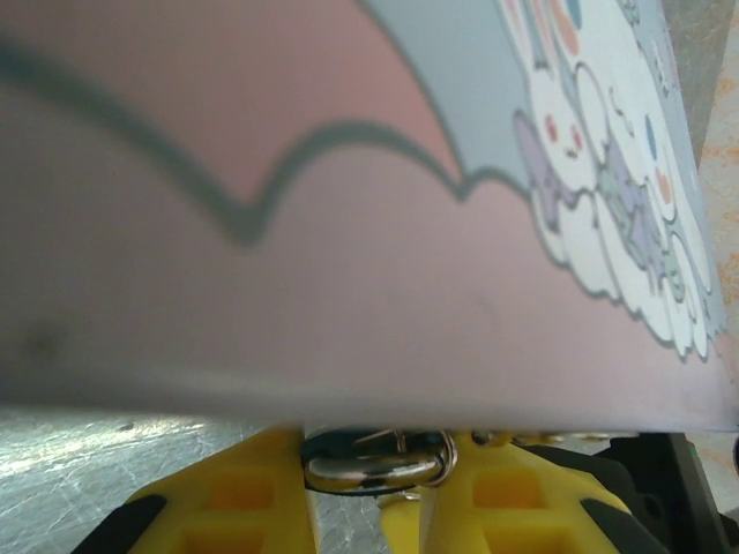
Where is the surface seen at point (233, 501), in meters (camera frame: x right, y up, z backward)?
(-0.019, -0.033, -0.068)

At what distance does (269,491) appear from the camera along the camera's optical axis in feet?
0.227

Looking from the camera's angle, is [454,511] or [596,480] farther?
[596,480]

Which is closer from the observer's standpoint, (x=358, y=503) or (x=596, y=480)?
(x=596, y=480)

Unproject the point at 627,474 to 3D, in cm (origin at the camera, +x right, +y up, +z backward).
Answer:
(8.1, -6.0, -13.8)

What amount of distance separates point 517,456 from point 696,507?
0.105 m

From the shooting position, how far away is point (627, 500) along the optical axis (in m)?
0.132

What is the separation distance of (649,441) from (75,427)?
176 millimetres

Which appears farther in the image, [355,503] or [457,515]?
[355,503]

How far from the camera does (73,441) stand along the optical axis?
11.7cm

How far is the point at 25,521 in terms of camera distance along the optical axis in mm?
113

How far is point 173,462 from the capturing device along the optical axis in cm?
13.7

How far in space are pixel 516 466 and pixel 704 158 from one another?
2.021 ft

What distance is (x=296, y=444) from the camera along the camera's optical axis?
80mm

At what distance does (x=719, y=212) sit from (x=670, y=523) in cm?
52.3

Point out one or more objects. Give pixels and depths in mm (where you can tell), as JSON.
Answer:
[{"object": "padlock", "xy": [375, 465], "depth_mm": 64}, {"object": "cartoon tin", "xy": [346, 266]}]

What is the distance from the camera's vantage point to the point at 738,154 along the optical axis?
507 millimetres

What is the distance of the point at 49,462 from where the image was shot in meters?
0.114
